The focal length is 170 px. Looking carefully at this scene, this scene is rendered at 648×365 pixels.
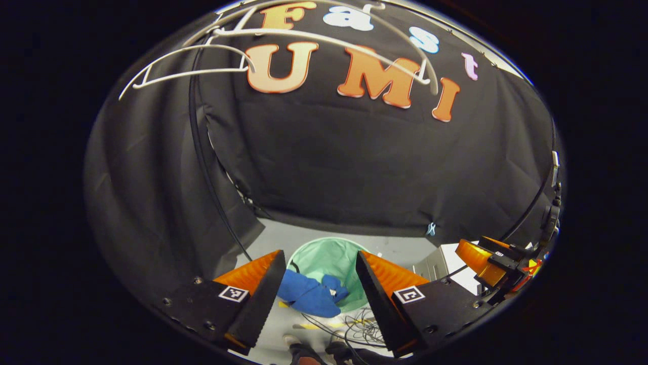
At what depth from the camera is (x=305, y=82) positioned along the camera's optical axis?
535mm

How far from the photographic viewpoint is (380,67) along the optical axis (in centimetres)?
45.6

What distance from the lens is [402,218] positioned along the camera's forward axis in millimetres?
1047

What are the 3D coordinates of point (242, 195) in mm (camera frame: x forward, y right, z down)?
(1009, -558, 89)

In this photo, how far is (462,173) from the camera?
698mm

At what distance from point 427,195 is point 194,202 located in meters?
1.35

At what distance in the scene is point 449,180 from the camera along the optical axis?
759 mm

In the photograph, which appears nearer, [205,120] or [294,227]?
[205,120]

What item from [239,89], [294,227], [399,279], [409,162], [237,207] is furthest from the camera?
[294,227]

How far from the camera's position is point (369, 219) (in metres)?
1.12

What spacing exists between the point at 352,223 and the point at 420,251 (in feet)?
2.40

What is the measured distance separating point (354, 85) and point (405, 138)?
14.19 inches

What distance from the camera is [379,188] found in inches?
35.75

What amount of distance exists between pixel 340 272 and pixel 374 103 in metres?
0.94

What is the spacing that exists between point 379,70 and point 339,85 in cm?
19.0

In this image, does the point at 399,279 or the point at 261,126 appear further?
the point at 261,126

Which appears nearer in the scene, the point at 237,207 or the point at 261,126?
the point at 261,126

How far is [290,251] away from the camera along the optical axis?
1.01 metres

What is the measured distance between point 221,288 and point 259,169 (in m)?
0.89

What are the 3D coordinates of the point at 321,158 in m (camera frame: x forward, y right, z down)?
(0.802, -0.012, -0.148)

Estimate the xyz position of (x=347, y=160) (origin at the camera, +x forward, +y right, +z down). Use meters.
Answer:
(0.801, 0.118, -0.137)

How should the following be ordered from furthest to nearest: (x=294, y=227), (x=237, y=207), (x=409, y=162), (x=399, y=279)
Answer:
(x=294, y=227), (x=237, y=207), (x=409, y=162), (x=399, y=279)

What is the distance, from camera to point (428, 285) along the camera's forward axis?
2.55 inches
